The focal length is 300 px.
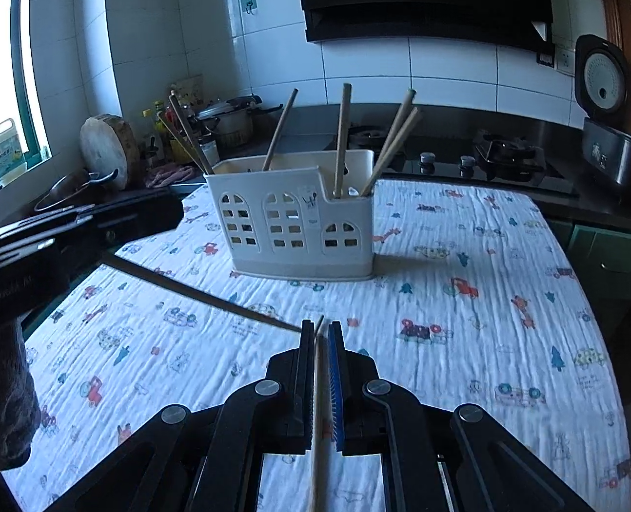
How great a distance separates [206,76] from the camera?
3.737 ft

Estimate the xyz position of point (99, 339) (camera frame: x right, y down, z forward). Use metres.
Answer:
(-0.291, 0.113, 0.317)

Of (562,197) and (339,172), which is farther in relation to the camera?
(562,197)

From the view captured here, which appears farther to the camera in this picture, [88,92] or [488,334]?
[88,92]

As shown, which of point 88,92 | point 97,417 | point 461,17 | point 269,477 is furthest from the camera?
point 88,92

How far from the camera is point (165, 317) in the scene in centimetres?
34.5

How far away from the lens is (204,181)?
0.829m

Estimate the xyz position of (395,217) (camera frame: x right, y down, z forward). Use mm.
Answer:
(133, -64, 487)

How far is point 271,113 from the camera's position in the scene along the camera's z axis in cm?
115.0

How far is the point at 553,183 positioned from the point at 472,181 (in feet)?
0.900

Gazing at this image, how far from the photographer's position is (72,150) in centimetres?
87.2

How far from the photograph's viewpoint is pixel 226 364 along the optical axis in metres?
0.281

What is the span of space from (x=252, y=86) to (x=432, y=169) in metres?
0.864

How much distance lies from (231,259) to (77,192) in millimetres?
753

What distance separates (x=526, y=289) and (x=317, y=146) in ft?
2.691

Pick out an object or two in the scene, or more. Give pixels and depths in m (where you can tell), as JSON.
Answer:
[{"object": "pale chopstick", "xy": [315, 449]}, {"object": "printed tablecloth", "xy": [488, 294], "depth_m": 0.316}, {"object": "darker chopstick", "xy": [200, 295]}]

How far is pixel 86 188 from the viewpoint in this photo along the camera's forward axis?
0.759 metres

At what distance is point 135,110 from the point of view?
3.042 ft
